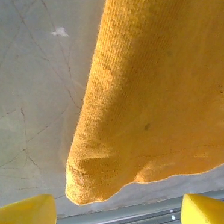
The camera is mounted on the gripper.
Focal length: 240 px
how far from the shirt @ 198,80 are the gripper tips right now That's about 58 millimetres.
